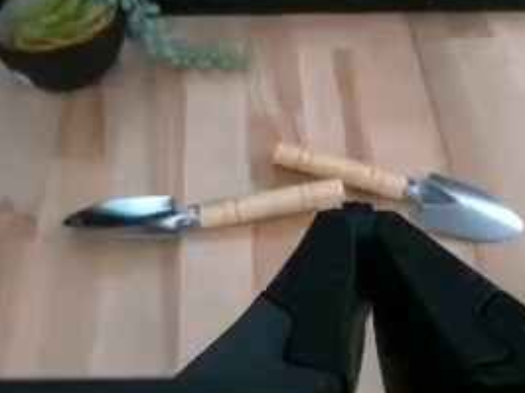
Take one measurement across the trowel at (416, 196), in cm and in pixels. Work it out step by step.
Physical span ≈ 17.0 cm
Edges: (275, 149), (520, 231)
Span in pixels = √((520 - 275)² + (231 - 149)²) = 258 px
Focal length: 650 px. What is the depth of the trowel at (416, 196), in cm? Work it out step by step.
Depth = focal length · physical span / span in pixels = 650 · 17.0 / 258 = 42.8 cm
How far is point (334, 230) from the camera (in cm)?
9.8
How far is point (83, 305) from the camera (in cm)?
36.9
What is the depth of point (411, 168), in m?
0.45
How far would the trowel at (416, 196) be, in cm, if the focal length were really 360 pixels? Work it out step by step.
Depth = focal length · physical span / span in pixels = 360 · 17.0 / 258 = 23.7 cm
